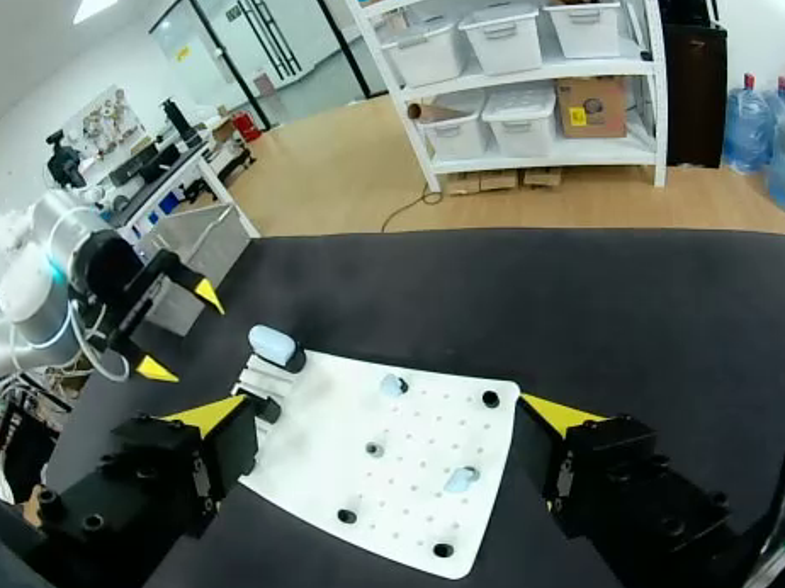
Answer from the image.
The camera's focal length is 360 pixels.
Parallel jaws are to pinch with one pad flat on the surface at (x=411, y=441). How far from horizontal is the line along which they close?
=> 90°
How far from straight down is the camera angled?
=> 46°
